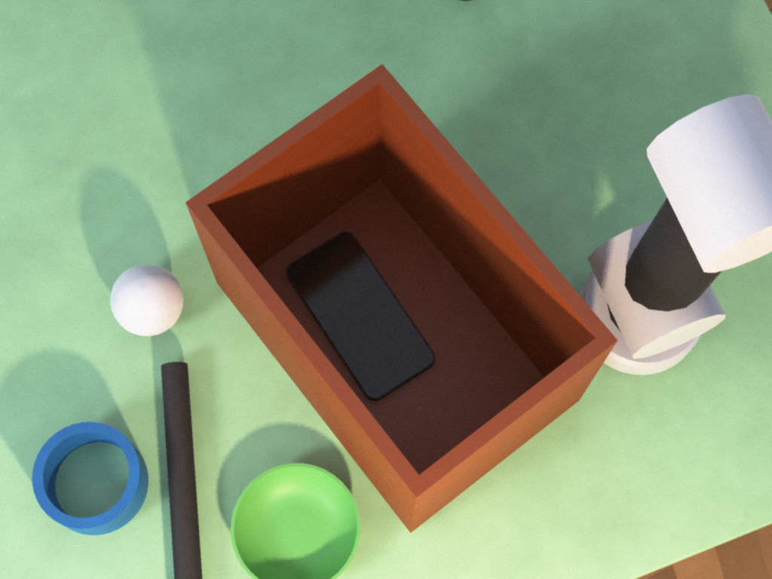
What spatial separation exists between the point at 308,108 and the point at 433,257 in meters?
0.199

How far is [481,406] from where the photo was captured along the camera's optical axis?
50.16 inches

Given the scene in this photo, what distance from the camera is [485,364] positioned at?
1286 mm

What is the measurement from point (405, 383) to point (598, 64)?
0.384 m

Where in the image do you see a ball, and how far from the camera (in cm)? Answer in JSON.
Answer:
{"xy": [146, 299], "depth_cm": 123.9}

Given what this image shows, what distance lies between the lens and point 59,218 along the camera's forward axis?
1330 millimetres

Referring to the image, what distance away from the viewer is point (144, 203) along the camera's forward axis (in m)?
1.335

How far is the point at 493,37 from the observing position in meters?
1.388

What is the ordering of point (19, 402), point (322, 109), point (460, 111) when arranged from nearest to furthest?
point (322, 109) < point (19, 402) < point (460, 111)

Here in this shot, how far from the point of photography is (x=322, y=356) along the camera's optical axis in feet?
3.491

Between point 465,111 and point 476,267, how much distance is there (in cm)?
20.0

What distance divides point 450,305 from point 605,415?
17.7cm

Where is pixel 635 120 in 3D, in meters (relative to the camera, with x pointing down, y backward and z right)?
(-0.168, -1.362, 0.247)

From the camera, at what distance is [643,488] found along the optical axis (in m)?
1.255

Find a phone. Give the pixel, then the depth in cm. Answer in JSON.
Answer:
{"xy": [360, 316], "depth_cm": 129.1}

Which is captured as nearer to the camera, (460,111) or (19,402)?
(19,402)

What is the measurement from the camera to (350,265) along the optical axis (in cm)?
130.5

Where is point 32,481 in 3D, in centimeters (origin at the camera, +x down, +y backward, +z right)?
(16.9, -120.8, -31.1)

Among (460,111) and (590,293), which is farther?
(460,111)
